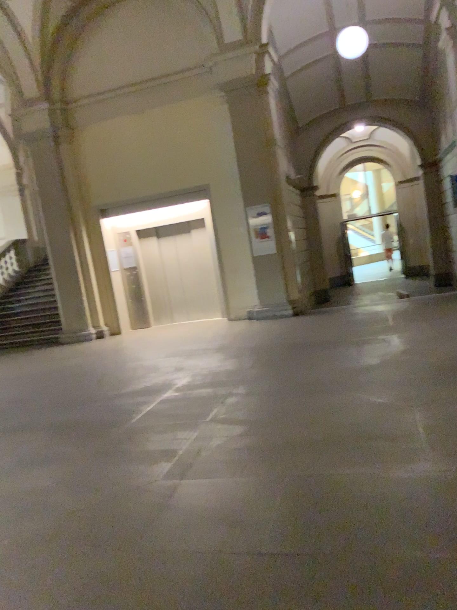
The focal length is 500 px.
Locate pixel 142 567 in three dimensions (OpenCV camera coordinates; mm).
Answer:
(-383, 1167, 2232)

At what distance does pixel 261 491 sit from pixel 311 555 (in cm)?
64

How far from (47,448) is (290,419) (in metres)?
1.92

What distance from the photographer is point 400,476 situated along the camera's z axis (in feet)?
8.75

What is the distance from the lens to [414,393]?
12.8 ft

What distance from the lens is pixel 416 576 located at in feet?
6.27

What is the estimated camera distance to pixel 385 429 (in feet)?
10.9

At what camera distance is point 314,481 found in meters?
2.75

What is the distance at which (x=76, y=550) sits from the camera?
96.3 inches

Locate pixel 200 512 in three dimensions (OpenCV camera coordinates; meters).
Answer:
(-0.15, 1.08, 2.62)

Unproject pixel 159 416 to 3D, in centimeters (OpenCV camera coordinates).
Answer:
(-61, 98, 437)

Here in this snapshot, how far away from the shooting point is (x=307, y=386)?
460 cm

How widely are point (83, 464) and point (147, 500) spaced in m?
0.89

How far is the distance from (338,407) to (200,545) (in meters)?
1.88

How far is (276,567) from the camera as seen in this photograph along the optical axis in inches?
82.2

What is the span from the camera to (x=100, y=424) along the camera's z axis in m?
4.40
